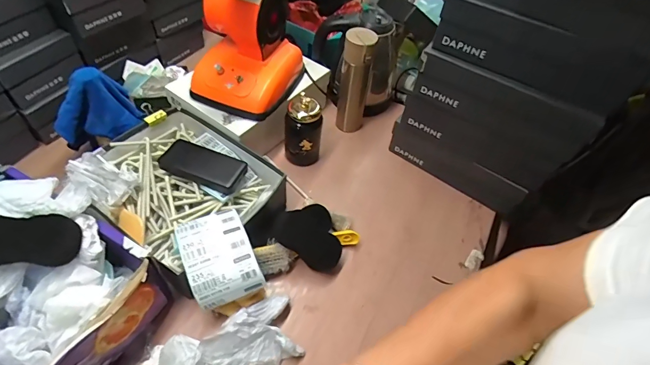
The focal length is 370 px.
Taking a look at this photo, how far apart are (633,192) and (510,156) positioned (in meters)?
0.31

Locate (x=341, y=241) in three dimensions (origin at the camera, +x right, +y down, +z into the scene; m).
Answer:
(0.032, 0.112, 0.708)

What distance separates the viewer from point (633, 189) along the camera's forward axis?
756 millimetres

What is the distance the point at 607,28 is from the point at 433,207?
0.43 metres

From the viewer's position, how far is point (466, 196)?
80.6 centimetres

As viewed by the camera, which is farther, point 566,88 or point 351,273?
point 351,273

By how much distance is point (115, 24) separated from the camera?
792mm

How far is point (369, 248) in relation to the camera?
28.73 inches

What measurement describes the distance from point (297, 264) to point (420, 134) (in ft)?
1.20

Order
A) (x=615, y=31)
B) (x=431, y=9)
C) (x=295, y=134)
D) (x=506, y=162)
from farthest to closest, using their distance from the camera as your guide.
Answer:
(x=431, y=9) > (x=295, y=134) > (x=506, y=162) > (x=615, y=31)

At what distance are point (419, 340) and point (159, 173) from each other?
58.3 centimetres

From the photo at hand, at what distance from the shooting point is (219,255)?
1.885ft

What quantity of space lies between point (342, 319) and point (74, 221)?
0.43m

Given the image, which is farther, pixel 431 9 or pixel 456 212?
pixel 431 9

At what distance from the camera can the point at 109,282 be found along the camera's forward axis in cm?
50.3

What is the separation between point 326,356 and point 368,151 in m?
0.47

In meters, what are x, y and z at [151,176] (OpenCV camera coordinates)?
(-0.332, -0.012, 0.713)

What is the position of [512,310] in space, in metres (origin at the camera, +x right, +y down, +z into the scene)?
(0.165, 0.113, 0.328)

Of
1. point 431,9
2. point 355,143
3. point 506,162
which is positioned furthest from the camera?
point 431,9

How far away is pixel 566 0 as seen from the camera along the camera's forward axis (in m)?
0.49

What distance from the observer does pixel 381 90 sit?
0.97 m

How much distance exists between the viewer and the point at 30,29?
0.72 meters

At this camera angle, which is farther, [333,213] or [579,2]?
[333,213]
